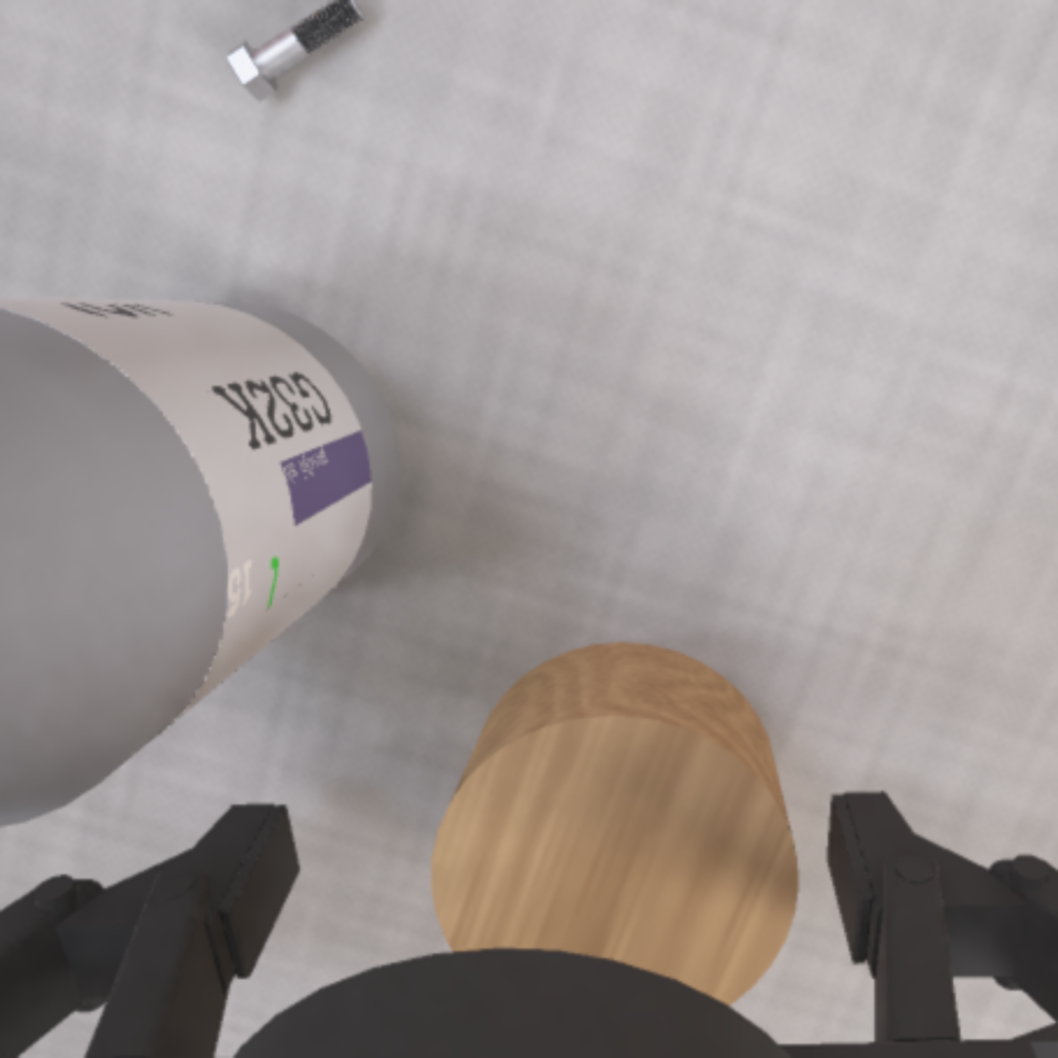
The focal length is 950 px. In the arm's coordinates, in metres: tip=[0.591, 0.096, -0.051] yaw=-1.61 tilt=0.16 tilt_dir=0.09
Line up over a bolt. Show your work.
Bolt: pixel (291, 47)
Going straight down, the gripper lands at: (573, 778)
Gap right in the picture: about -0.033 m
Gap up in the picture: about 0.110 m
Picture right, in the arm's axes = (cos(yaw), sin(yaw)) = (cos(-1.61), sin(-1.61)) = (-0.039, -0.999)
Picture up, in the arm's axes = (-sin(yaw), cos(yaw)) = (0.999, -0.039)
Move = gap right * picture right + gap up * picture up = -0.033 * (-0.039, -0.999) + 0.110 * (0.999, -0.039) = (0.111, 0.029) m
Target = tip + move = (0.591, 0.096) + (0.111, 0.029) = (0.702, 0.125) m
Distance to move = sqrt(0.111^2 + 0.029^2) = 0.115 m
Lined up already (within 0.02 m)? 0.115 >= 0.02, so no
